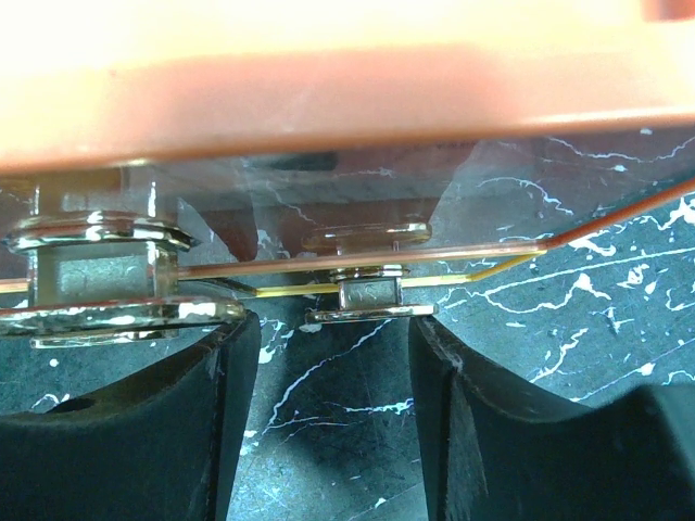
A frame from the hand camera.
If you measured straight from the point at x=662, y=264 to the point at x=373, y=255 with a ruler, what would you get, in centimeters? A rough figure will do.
Approximately 13 cm.

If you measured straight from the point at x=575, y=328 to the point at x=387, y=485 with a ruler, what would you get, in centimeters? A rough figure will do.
Approximately 9 cm.

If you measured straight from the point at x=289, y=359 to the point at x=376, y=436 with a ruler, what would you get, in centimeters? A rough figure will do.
Approximately 4 cm.

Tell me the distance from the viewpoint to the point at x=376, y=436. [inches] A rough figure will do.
Approximately 7 in.

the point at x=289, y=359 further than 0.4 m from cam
No.

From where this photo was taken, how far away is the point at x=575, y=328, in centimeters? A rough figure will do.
Approximately 18 cm.

